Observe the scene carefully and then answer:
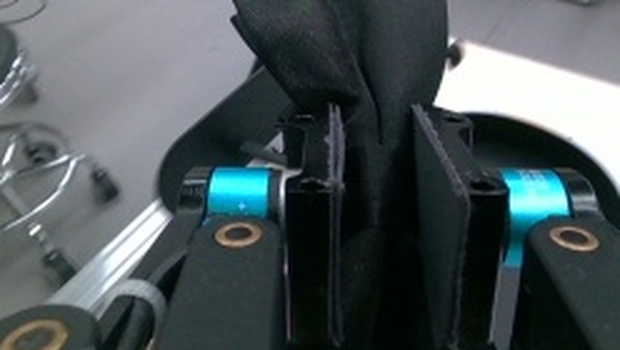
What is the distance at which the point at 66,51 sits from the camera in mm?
1640

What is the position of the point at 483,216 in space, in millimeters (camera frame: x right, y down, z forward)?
(24, 6, 75)

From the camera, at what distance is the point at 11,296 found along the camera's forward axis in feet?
3.476

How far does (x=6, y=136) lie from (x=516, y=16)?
1477mm

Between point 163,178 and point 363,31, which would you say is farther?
point 163,178

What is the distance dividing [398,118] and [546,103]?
40.9 centimetres

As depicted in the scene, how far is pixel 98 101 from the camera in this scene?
146.4 cm

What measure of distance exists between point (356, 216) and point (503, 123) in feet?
1.042

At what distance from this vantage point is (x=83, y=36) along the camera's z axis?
1.686 meters

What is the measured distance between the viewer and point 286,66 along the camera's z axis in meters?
0.098

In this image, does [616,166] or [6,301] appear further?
[6,301]

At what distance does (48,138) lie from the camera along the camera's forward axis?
125.4 cm

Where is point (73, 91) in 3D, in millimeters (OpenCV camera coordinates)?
(-652, -233, 1497)

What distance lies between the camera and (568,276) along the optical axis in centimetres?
6.2

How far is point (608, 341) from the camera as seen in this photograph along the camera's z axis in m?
0.053

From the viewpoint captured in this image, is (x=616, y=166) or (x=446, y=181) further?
(x=616, y=166)

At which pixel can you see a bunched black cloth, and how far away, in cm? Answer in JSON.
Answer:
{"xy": [356, 33], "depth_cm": 10.0}
